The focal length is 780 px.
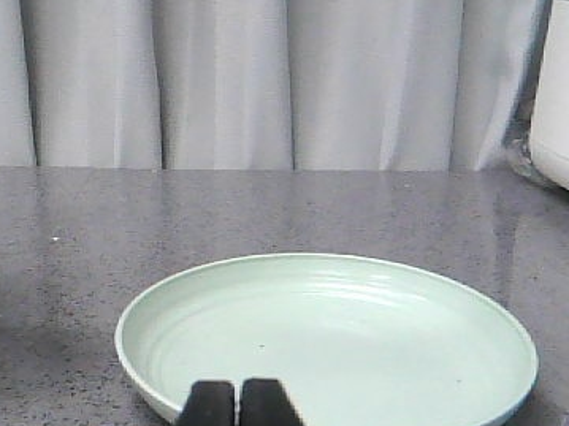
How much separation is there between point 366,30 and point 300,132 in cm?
11.4

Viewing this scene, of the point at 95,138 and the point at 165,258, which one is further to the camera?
the point at 95,138

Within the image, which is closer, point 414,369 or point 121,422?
point 121,422

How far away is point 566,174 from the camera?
26.24 inches

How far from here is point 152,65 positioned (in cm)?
74.4

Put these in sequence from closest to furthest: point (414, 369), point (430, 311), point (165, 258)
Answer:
point (414, 369) → point (430, 311) → point (165, 258)

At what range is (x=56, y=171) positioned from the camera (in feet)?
2.480

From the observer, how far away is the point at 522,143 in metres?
0.759

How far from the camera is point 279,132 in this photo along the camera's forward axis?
77.5cm

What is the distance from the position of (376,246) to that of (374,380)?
21.0 cm

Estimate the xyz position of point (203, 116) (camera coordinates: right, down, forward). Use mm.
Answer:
(-80, -95, 779)

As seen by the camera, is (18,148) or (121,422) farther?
(18,148)

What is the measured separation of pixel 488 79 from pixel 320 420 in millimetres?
511

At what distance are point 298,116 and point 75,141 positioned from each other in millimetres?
223

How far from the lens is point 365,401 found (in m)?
0.368

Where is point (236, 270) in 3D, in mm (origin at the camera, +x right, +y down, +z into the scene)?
(-28, 34, 466)

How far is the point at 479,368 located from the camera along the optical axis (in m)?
0.381

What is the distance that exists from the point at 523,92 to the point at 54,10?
17.53 inches

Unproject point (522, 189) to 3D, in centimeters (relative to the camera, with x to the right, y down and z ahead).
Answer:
(21.4, -2.1, 73.1)

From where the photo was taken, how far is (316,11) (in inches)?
29.66

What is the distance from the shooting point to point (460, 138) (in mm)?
792

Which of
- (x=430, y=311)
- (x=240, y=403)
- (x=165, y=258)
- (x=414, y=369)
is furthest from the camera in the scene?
(x=165, y=258)
